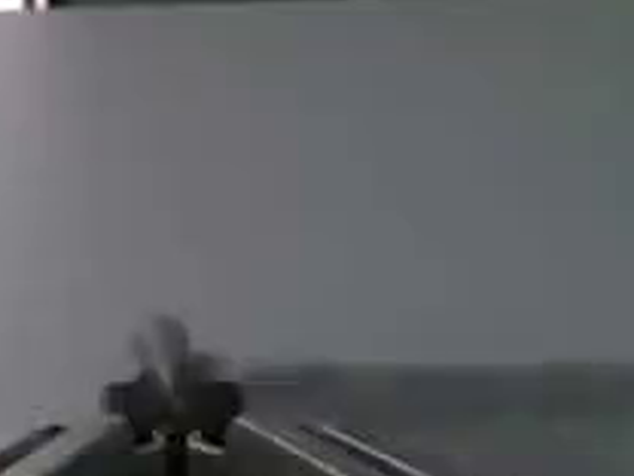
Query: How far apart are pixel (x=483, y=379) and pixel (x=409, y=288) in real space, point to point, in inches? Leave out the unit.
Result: 1.5
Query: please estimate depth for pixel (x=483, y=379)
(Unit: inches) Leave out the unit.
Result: 11.1
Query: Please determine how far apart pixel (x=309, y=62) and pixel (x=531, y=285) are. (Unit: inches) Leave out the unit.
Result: 6.0
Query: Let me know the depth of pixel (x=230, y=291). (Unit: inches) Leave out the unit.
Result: 11.7
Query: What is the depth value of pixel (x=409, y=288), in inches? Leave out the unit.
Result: 12.2
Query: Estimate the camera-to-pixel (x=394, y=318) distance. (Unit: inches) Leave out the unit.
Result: 11.7
